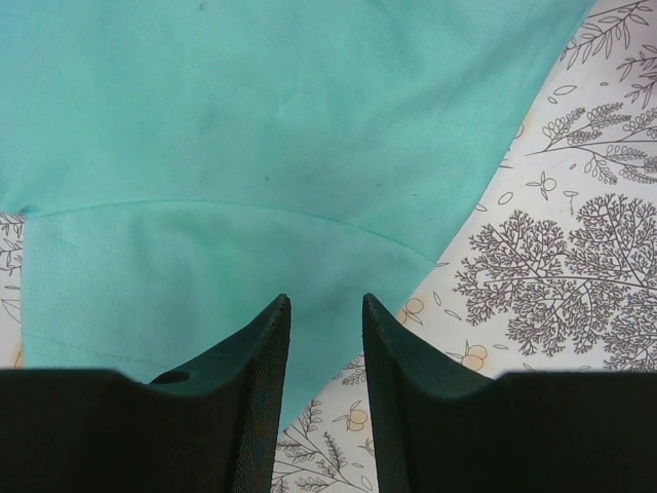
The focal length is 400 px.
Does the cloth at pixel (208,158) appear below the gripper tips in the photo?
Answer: No.
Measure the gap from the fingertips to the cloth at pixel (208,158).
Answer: 3.3 inches.
